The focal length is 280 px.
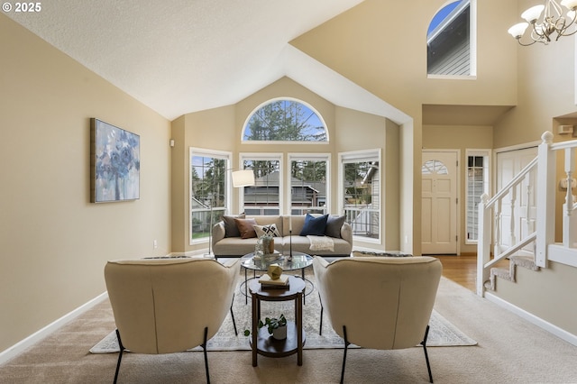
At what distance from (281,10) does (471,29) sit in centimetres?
339

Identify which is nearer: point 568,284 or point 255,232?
point 568,284

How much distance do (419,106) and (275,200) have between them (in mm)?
3074

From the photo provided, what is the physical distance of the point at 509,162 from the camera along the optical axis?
4777 mm

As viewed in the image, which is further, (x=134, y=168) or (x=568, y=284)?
(x=134, y=168)

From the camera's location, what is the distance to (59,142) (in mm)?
2486

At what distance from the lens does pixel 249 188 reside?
5672 millimetres

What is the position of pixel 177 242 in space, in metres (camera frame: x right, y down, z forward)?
(-1.94, 0.87, 4.89)

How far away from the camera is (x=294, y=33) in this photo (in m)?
4.01

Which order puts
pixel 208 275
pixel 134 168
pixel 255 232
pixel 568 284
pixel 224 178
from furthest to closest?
pixel 224 178, pixel 255 232, pixel 134 168, pixel 568 284, pixel 208 275

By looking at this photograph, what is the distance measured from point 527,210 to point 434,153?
7.70 ft

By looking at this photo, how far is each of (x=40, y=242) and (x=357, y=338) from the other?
2581mm

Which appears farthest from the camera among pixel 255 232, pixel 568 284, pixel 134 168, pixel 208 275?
pixel 255 232

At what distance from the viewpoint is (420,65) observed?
4.39m

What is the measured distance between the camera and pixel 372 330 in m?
1.77

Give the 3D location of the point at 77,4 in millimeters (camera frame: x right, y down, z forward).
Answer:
(-1534, -1370, 2047)

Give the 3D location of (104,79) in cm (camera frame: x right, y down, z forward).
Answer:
(-201, -122, 306)

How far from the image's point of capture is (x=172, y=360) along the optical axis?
208cm

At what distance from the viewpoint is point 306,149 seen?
18.5 feet

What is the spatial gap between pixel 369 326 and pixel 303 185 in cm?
407

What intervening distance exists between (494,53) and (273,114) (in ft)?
12.6

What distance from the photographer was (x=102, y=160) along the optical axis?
298 cm

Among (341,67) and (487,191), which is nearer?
(341,67)
